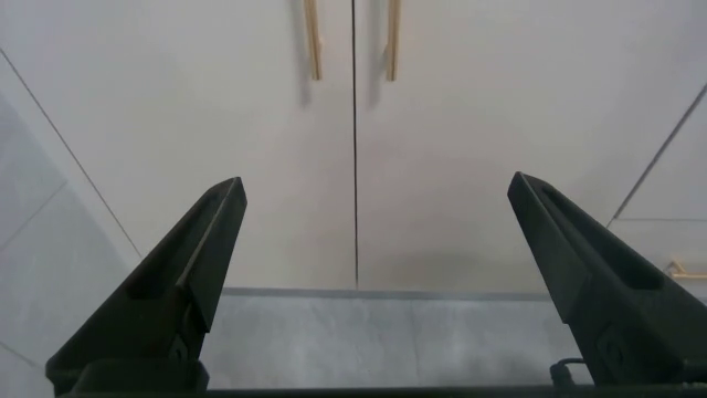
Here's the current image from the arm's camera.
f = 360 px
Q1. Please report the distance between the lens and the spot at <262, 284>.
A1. 73.9 cm.

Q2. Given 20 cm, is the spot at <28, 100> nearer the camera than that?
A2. No.

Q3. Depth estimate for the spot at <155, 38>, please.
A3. 39.3 cm.

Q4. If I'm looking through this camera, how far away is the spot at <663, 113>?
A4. 45.5 cm.

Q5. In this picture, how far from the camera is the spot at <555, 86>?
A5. 43.1 cm.

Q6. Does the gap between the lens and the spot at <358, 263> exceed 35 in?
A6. No.

